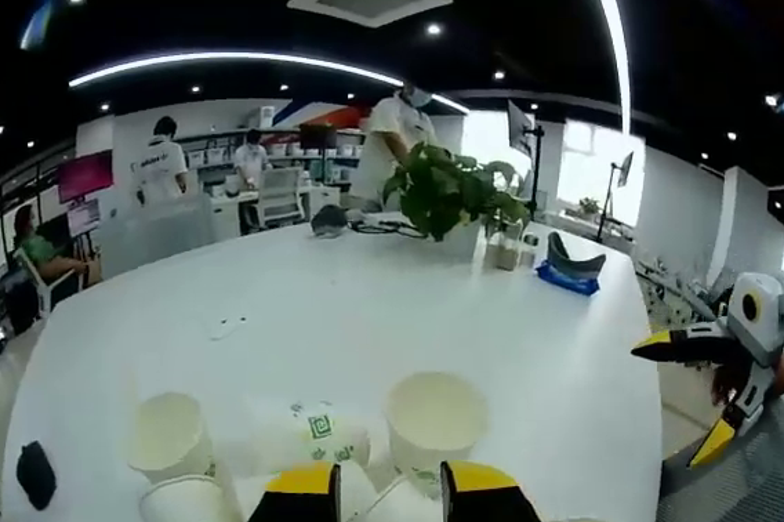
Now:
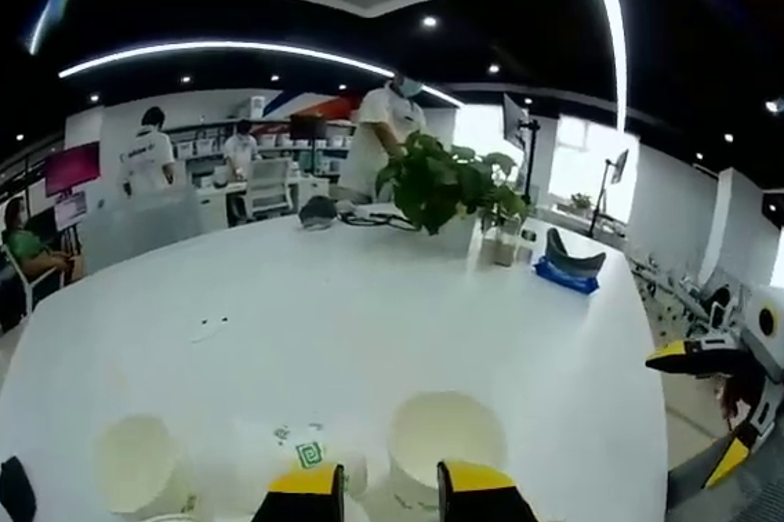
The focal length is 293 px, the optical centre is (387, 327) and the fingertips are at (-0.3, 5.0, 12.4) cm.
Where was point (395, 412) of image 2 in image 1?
[393, 388]
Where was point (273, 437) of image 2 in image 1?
[289, 410]
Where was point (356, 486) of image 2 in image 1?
[360, 458]
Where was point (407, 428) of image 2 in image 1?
[404, 403]
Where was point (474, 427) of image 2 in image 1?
[462, 403]
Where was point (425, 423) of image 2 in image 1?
[421, 399]
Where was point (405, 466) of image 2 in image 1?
[402, 433]
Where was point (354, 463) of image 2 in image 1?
[358, 437]
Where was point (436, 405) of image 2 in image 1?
[431, 384]
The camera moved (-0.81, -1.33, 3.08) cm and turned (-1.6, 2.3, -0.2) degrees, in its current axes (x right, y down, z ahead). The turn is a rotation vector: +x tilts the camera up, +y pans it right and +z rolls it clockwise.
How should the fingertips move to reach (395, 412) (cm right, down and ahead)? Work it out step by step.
In image 1: (393, 388)
Lens distortion: small
Without the rotation = (393, 388) rotated by (1.6, -2.3, 0.2) degrees = (381, 380)
Shift in y = 380 - 412 = -32 px
Pixels from centre = 380 - 327 = 53 px
Depth = (focal length × move down - pixels from centre × move ahead) / shift = (293 × (-1.33) - 53 × 3.08) / (-32) = (-389.69 - 163.24) / (-32) = -552.93 / (-32) = 17.3 cm
Right of the camera ≈ 0.5 cm
Down from the camera ≈ 5.2 cm
Offset = (right, down, depth) - fingertips = (0.5, 5.2, 17.3) - (-0.3, 5.0, 12.4) = (0.8, 0.2, 4.9) cm
Would closing now pinch that exact spot? no
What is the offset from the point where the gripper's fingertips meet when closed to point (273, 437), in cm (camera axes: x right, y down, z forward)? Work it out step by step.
In image 1: (289, 410)
Lens distortion: too large to triangulate
Estimated depth ≈ 16.2 cm
Right of the camera ≈ -7.0 cm
Down from the camera ≈ 6.8 cm
Offset = (right, down, depth) - fingertips = (-7.0, 6.8, 16.2) - (-0.3, 5.0, 12.4) = (-6.7, 1.8, 3.8) cm
Would closing now pinch that exact spot? no
